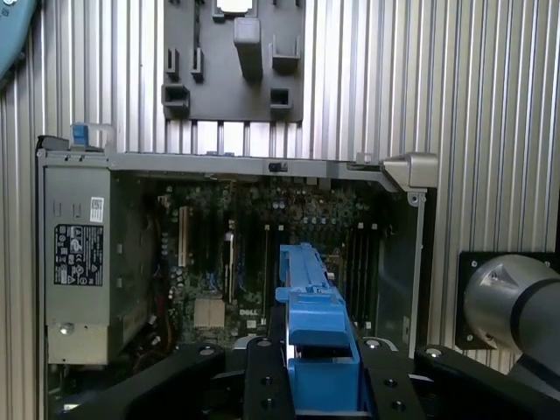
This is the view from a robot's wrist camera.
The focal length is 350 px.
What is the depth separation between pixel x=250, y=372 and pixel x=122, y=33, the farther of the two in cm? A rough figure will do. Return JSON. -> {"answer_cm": 41}
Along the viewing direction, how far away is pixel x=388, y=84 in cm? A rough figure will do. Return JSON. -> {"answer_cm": 53}
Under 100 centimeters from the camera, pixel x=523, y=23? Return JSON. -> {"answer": true}
